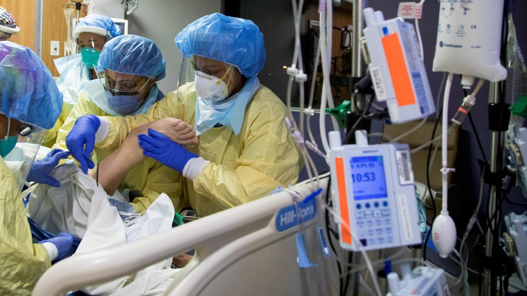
Operator: Can the hand, opened 30 cm, get around the infusion pump at 373,194?
A) No B) Yes
Robot: B
Operator: Figure out whether the infusion pump at 373,194 or the purple nitrile glove at 164,150 is nearer the camera.
A) the infusion pump B) the purple nitrile glove
Robot: A
